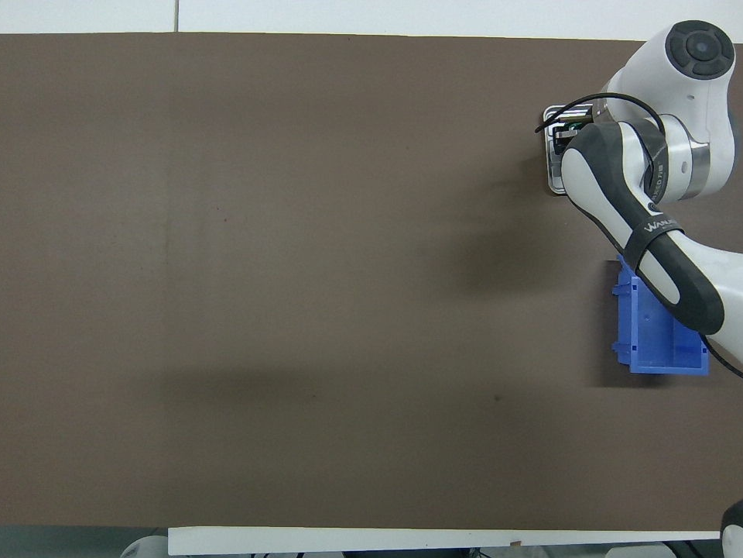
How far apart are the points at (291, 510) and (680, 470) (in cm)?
61.0
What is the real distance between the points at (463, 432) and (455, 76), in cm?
58.1
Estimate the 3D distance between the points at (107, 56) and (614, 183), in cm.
83.4
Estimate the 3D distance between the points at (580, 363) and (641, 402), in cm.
11.4
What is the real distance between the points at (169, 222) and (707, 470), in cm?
93.6
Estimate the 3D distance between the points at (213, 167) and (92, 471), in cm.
50.9
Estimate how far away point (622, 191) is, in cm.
51.3
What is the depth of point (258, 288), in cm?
84.9
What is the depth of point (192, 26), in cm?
88.6
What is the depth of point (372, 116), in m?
0.879
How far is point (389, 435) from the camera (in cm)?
83.3
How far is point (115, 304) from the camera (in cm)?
84.3
